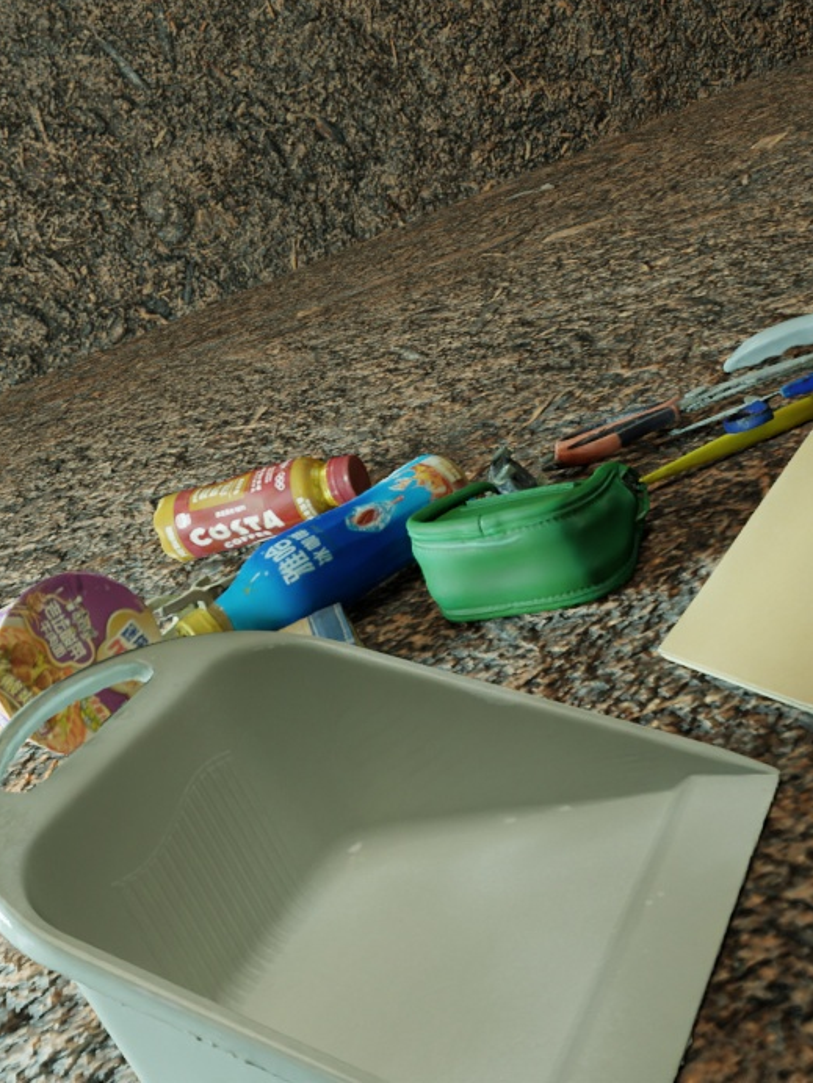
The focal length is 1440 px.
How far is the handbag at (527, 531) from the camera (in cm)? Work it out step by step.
Edge pixels: (409, 542), (648, 507)
Real span ≈ 14.6 cm
Span in pixels = √((648 − 409)² + (542 − 507)²) = 242 px
Distance = focal length × real span ÷ span in pixels = 1440 × 14.6 ÷ 242 = 86.9 cm
